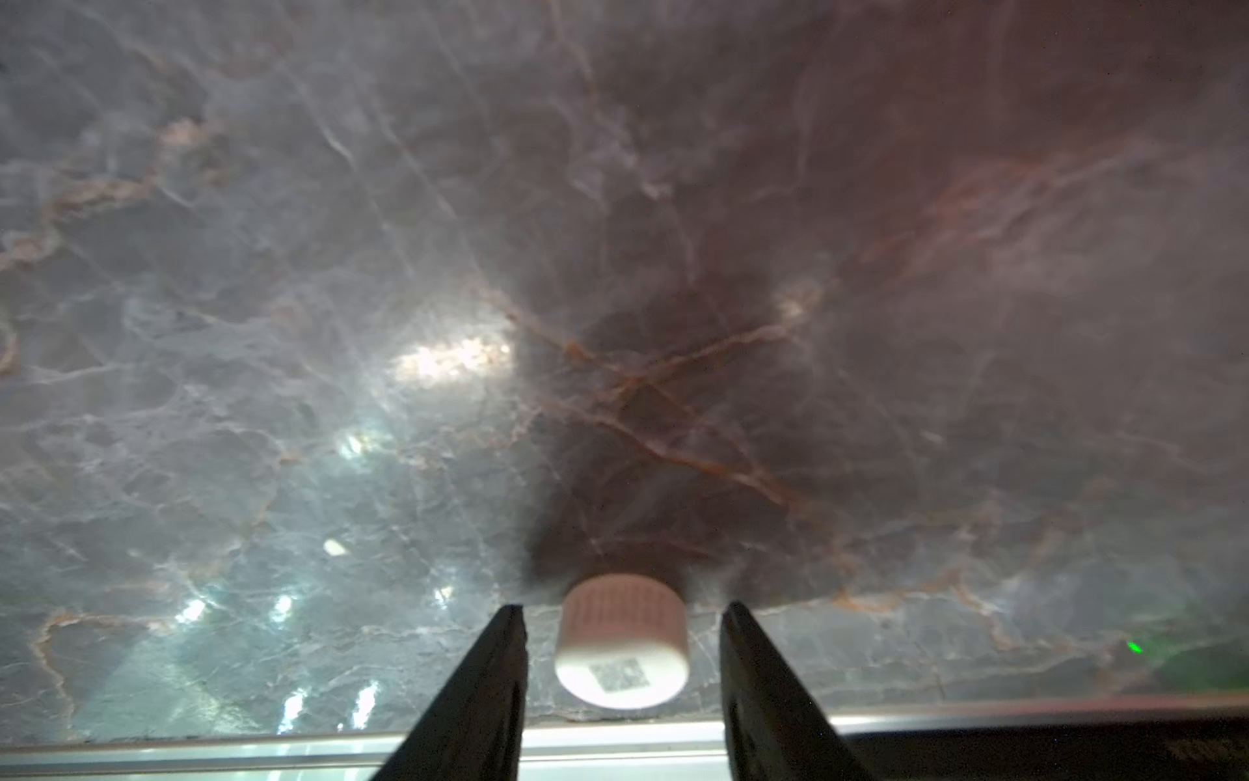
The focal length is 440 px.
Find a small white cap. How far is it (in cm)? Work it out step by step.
Position in the image: (622, 652)
Edges: (558, 641), (687, 641)
Apparent size = 687 - 558 = 129 px
True size ≈ 2.8 cm
Distance from the camera = focal length × true size / apparent size = 440 × 2.8 / 129 = 9.6 cm
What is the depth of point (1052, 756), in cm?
11.3
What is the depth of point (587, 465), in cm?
8.3
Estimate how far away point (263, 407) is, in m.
0.080
